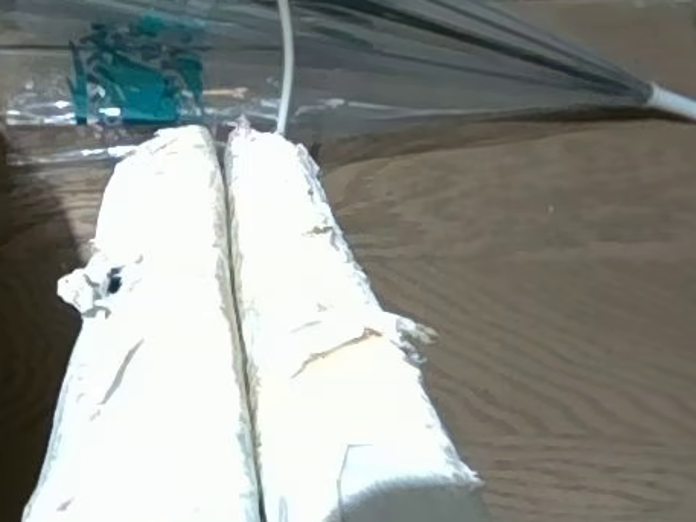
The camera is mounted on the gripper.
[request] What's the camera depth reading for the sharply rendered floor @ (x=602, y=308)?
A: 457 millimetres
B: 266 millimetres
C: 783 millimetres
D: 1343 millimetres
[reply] C
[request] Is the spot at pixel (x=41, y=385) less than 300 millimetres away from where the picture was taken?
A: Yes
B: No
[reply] B
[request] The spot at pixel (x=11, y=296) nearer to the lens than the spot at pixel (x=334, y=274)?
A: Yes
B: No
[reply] B
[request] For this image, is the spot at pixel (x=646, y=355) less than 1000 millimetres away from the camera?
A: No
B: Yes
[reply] B
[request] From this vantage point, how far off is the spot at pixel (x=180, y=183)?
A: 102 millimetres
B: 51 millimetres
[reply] A
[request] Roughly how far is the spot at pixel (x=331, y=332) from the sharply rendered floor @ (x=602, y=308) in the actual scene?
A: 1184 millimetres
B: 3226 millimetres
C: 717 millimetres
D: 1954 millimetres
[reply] C
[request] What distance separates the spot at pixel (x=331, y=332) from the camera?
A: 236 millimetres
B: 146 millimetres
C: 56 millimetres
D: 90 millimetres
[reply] D
